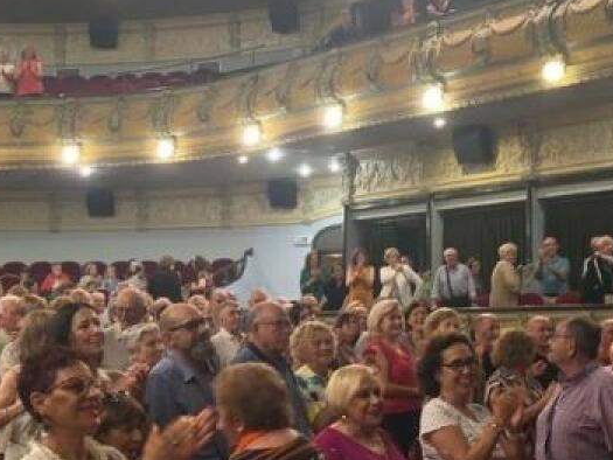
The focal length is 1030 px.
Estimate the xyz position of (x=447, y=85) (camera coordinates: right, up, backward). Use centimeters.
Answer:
(168, 170, -1233)

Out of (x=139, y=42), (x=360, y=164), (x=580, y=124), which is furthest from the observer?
(x=139, y=42)

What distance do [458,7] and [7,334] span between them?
9603 millimetres

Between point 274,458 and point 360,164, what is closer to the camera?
point 274,458

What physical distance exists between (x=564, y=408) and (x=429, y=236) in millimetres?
10445

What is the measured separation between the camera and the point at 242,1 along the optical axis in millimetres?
18134

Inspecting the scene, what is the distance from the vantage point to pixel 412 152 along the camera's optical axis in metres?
14.4

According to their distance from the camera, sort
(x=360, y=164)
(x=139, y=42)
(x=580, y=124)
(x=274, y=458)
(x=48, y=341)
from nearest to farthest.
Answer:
1. (x=274, y=458)
2. (x=48, y=341)
3. (x=580, y=124)
4. (x=360, y=164)
5. (x=139, y=42)

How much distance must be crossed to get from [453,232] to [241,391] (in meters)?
11.6

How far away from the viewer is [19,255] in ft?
59.6

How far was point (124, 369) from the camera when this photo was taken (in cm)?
555

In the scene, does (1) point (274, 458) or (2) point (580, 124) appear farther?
(2) point (580, 124)

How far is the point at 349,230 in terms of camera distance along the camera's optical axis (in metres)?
15.1

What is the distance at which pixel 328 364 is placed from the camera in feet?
14.4

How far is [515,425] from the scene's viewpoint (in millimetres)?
3694

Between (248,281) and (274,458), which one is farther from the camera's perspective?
(248,281)

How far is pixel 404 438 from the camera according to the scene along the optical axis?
16.4ft

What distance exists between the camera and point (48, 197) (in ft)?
60.1

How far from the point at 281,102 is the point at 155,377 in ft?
34.4

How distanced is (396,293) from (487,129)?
3333 mm

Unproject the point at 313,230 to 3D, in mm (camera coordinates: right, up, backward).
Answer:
(116, -21, -16769)

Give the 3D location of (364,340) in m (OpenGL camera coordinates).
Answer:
(0.29, -0.56, -5.13)

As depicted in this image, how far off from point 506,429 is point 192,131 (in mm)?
12504
